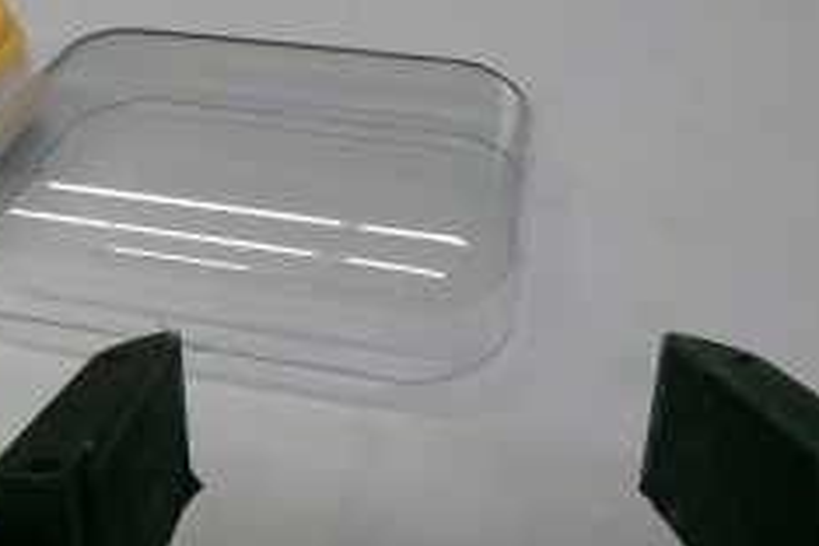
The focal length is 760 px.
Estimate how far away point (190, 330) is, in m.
0.17
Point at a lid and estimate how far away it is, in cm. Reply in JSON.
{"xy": [253, 190], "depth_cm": 19.9}
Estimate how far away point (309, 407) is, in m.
0.15
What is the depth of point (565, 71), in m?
0.24
